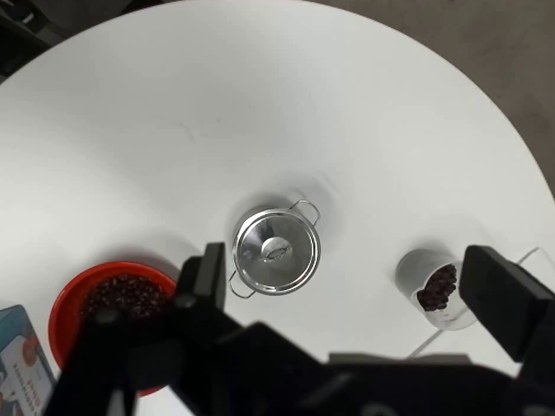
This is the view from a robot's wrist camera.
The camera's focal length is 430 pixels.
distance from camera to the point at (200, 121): 0.52 m
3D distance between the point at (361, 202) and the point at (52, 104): 0.39 m
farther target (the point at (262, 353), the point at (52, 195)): the point at (52, 195)
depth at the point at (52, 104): 0.49 m
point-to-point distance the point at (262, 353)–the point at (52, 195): 0.49 m
